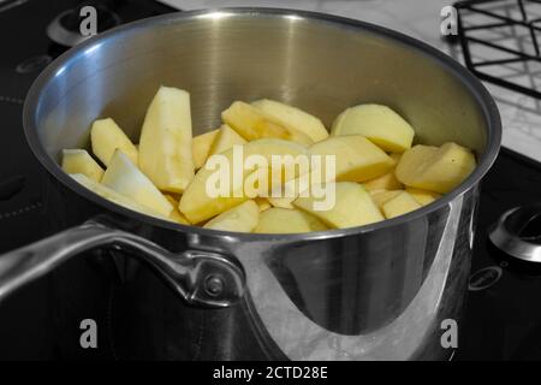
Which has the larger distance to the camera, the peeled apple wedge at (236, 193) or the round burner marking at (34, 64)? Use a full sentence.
Out of the peeled apple wedge at (236, 193) and the round burner marking at (34, 64), the one further from the camera is the round burner marking.
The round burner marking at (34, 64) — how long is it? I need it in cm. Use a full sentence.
A ruler laid along the round burner marking at (34, 64) would read about 2.2 cm.
